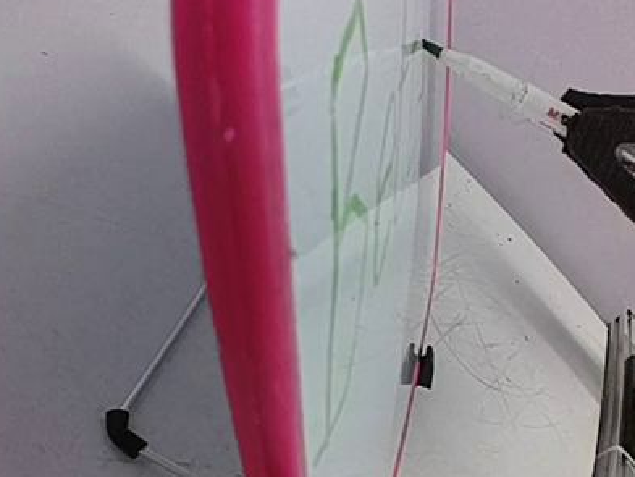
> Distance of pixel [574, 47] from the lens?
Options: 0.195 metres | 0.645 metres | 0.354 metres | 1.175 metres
0.645 metres
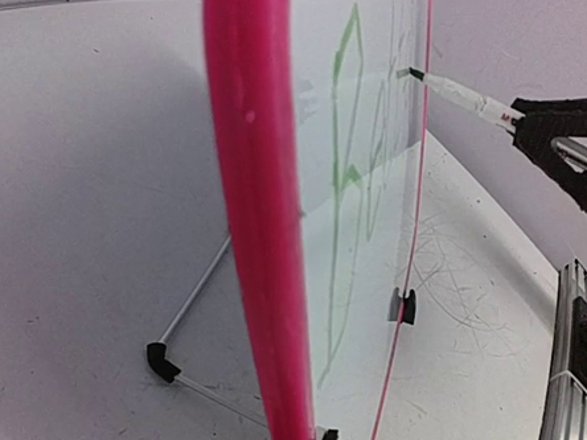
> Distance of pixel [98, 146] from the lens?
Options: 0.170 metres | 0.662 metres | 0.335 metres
0.335 metres
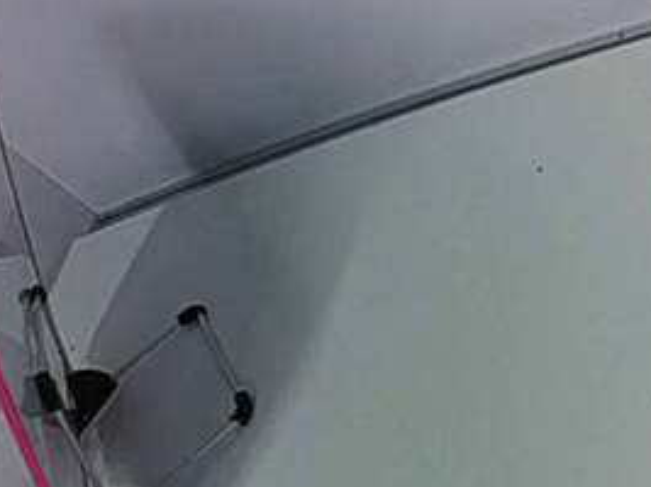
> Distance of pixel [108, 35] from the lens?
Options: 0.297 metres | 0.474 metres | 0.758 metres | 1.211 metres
0.758 metres
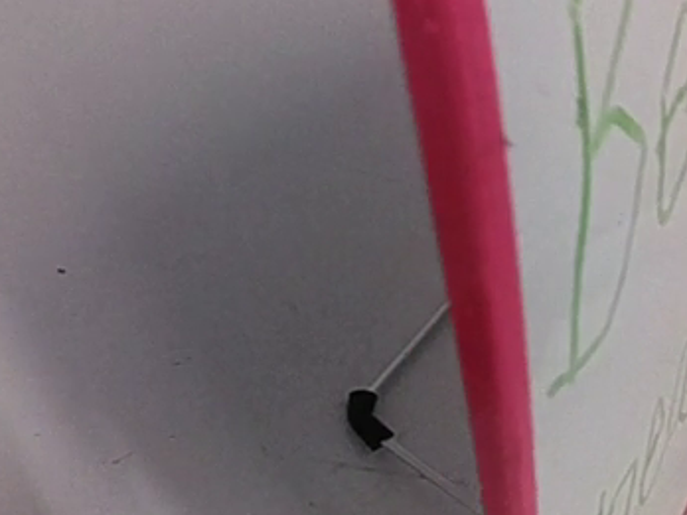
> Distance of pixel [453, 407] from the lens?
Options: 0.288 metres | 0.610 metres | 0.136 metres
0.288 metres
